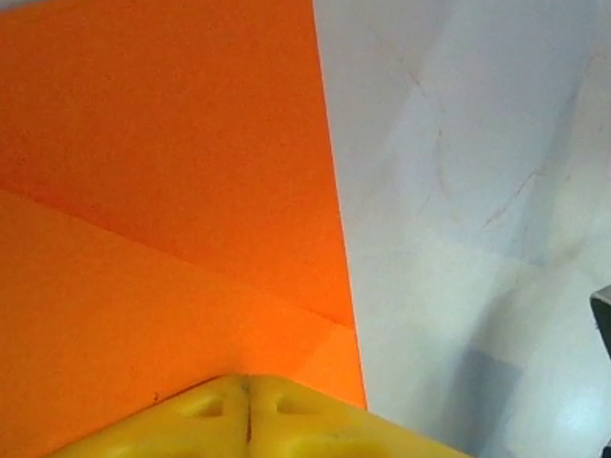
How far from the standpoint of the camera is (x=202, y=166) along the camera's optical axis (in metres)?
0.077

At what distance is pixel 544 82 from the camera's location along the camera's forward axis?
0.178 m

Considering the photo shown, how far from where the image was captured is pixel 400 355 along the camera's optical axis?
145mm

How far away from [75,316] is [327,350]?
5.4cm

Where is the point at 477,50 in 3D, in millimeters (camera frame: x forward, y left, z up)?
(136, -37, 39)

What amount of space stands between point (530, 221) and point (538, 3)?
0.069 m

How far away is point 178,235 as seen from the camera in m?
0.077

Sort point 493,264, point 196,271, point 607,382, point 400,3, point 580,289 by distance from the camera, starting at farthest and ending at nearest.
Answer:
point 607,382 > point 580,289 > point 493,264 > point 400,3 > point 196,271

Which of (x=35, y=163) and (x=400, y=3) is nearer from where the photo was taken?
(x=35, y=163)

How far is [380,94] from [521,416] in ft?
0.623

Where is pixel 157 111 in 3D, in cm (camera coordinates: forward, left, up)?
(6.9, 1.7, 1.3)

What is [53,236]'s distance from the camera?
62 millimetres

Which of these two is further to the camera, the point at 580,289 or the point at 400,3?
the point at 580,289

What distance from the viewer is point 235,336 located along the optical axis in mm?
90

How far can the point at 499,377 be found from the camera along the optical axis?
0.215 meters

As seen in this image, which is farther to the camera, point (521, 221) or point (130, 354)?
point (521, 221)

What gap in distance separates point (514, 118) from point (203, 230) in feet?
0.370

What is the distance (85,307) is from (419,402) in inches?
4.44

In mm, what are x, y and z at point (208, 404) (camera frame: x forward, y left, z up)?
(83, 13, -23)

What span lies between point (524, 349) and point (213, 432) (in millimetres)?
183

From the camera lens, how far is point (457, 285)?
0.162 metres

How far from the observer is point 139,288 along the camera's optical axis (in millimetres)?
74

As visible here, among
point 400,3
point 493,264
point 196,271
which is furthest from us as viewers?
point 493,264
